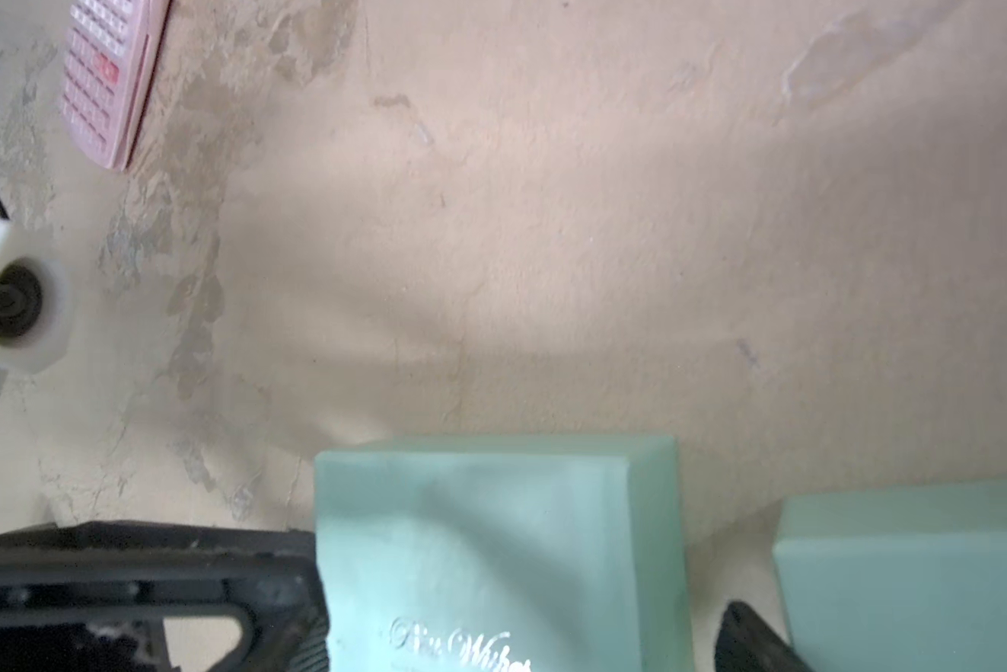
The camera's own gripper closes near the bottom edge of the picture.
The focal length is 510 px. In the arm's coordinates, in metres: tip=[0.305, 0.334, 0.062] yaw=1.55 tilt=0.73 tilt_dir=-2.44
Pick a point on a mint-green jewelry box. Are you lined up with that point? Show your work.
Mint-green jewelry box: pixel (491, 532)
Where the gripper would land if it went straight down: (546, 624)
Offset right in the picture: about -0.012 m
Offset up in the picture: about 0.016 m
Picture right, in the arm's axes = (cos(yaw), sin(yaw)) = (cos(1.55), sin(1.55)) = (0.021, 1.000)
Picture up, in the arm's axes = (-sin(yaw), cos(yaw)) = (-1.000, 0.021)
Move = offset right * picture right + offset up * picture up = -0.012 * (0.021, 1.000) + 0.016 * (-1.000, 0.021) = (-0.016, -0.012) m
Target = tip + move = (0.305, 0.334) + (-0.016, -0.012) = (0.289, 0.322) m
Distance to move = sqrt((-0.016)^2 + (-0.012)^2) = 0.02000 m
Lined up (within 0.02 m)? 0.02000 >= 0.02, so no
